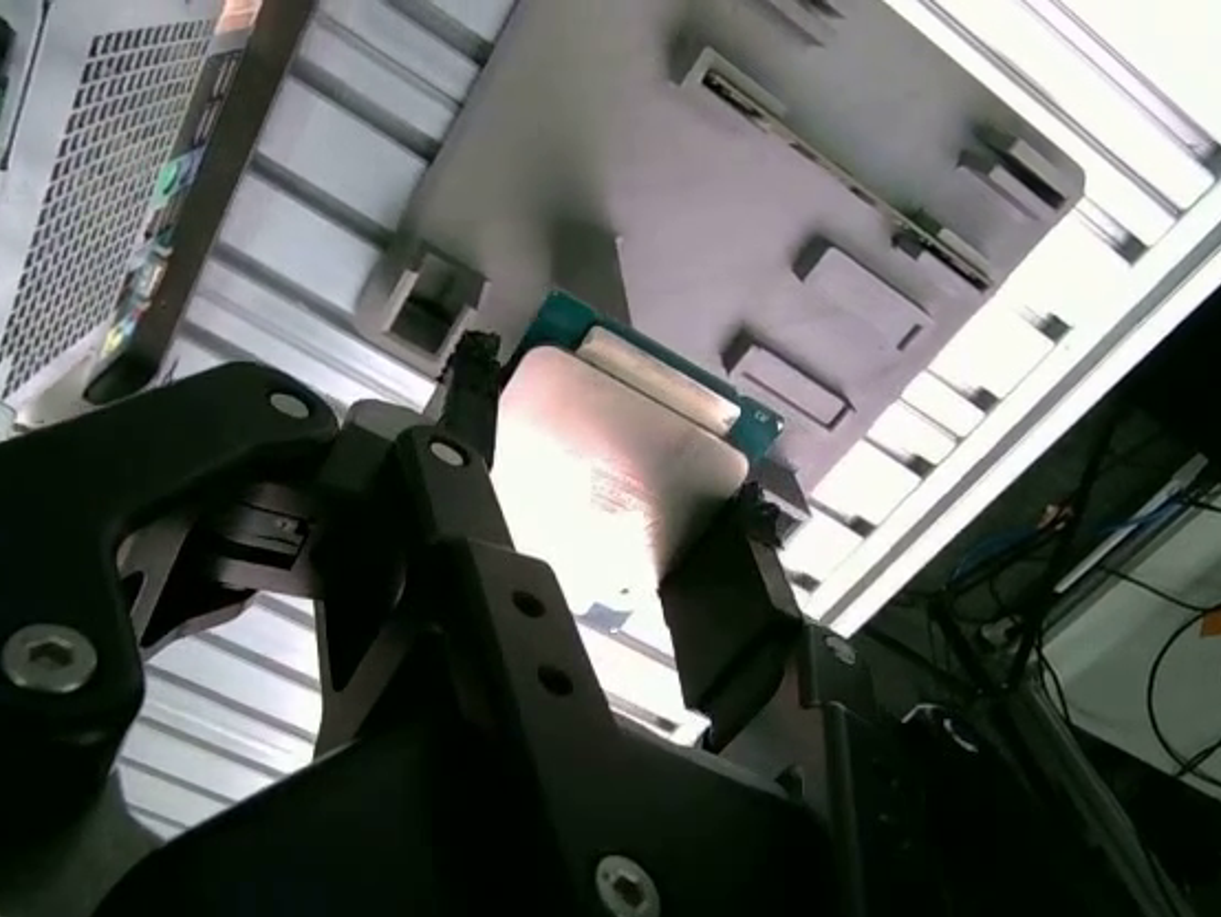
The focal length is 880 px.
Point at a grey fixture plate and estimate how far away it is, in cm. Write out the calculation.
Pixel: (578, 131)
Endpoints: (489, 63), (966, 320)
Apparent span = √((966 - 489)² + (320 - 63)²) = 542 px
Actual span ≈ 21.7 cm
Distance from the camera = focal length · actual span / apparent span = 880 · 21.7 / 542 = 35.2 cm
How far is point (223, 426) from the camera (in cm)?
9.7
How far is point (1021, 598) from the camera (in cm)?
137.4
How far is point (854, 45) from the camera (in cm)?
30.8
